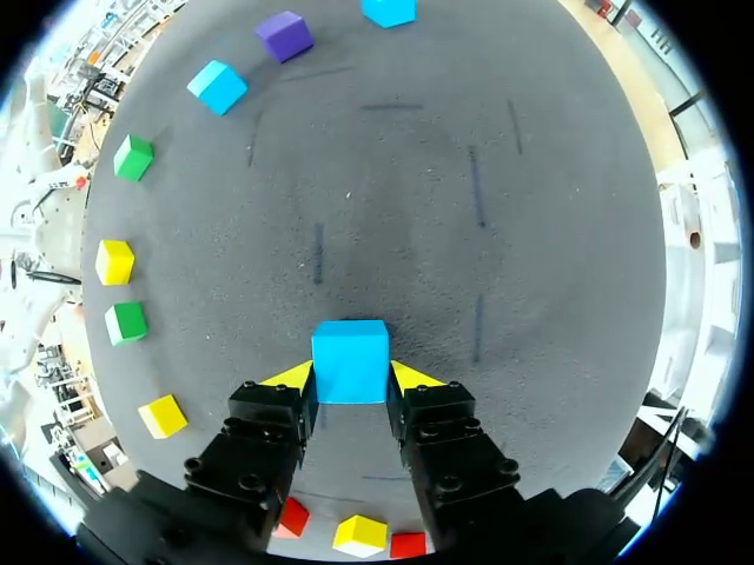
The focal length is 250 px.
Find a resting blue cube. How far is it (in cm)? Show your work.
Location: (351, 347)
Edge pixels: (313, 362), (388, 362)
Apparent size = 388 - 313 = 75 px
Physical size: about 2.8 cm
Distance = focal length * physical size / apparent size = 250 * 2.8 / 75 = 9.3 cm
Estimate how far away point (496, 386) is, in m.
0.11
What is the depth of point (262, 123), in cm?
13.0
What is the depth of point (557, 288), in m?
0.10
